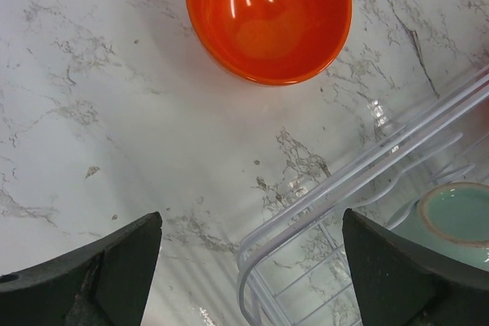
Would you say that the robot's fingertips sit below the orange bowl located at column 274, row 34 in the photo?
yes
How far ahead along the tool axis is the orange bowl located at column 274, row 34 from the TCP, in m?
0.155
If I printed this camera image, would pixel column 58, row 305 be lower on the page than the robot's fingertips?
yes
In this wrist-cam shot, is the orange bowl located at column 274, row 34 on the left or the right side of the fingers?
right
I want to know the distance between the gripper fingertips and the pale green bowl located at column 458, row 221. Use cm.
12.7
